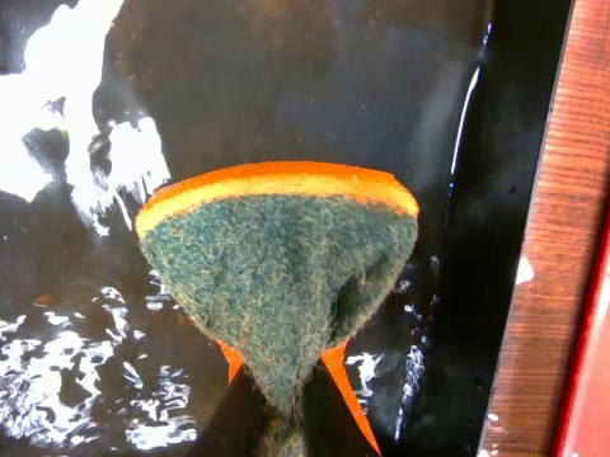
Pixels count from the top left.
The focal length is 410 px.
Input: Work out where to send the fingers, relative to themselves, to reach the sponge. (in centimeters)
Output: To touch the sponge, the robot must shift its gripper 0.1 centimeters to the left, 3.3 centimeters up and 0.5 centimeters forward.
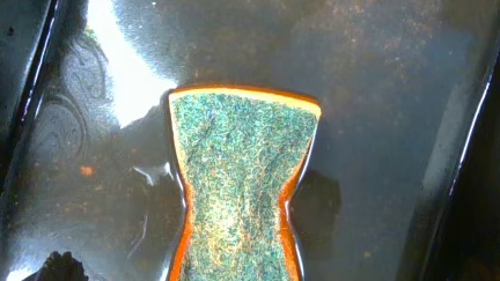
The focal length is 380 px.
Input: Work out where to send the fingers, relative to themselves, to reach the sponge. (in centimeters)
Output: To touch the sponge, the robot must shift its gripper 1.0 centimeters to the left, 2.2 centimeters up and 4.5 centimeters forward.
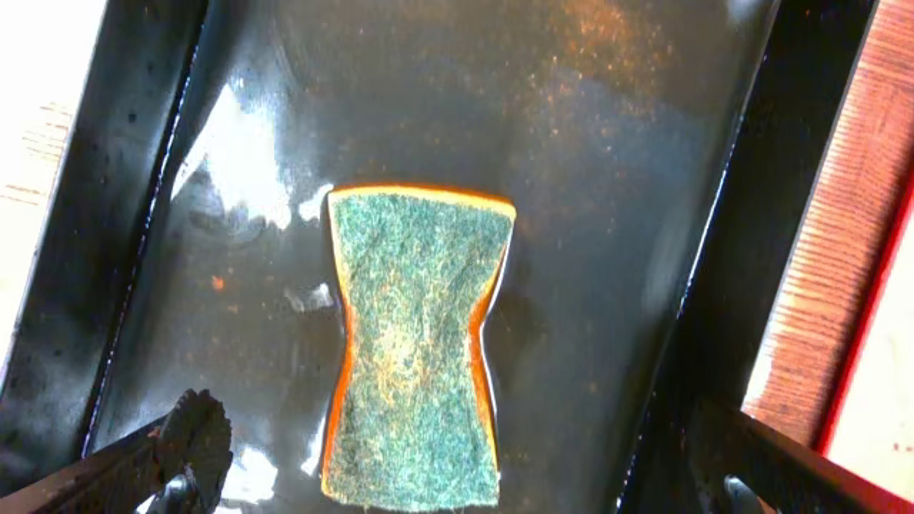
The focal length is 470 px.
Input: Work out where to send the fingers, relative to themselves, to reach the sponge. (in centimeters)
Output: To touch the sponge, the robot must shift its gripper 1.0 centimeters to the left, 2.0 centimeters up and 5.1 centimeters forward.
